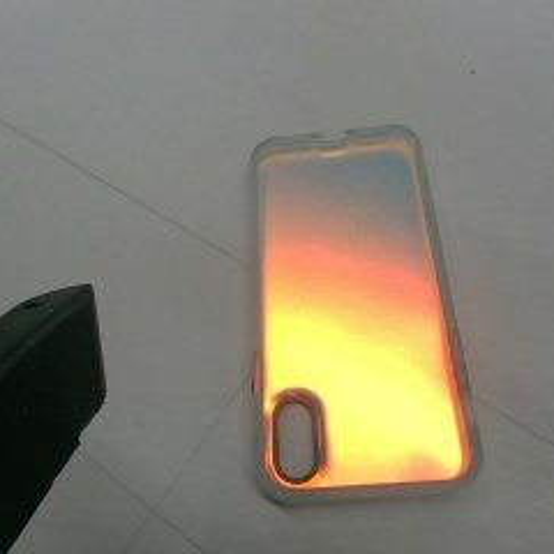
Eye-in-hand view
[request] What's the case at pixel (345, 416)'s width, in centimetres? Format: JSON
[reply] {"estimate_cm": 7.3}
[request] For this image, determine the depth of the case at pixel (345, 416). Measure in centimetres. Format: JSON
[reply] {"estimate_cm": 17.9}
